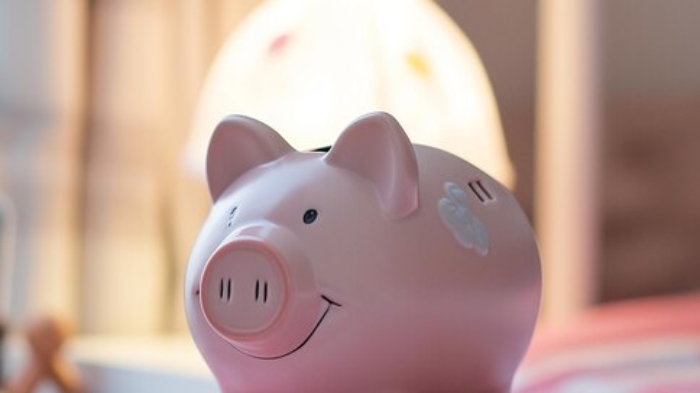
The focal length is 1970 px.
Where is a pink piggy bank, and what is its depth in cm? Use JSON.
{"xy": [359, 286], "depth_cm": 77.5}
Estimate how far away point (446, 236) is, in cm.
79.3
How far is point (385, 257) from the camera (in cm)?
77.9
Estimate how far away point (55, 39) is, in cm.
172.4
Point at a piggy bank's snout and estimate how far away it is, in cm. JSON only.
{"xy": [261, 292], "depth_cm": 75.8}
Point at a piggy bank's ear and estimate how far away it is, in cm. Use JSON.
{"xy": [381, 161], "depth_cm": 79.4}
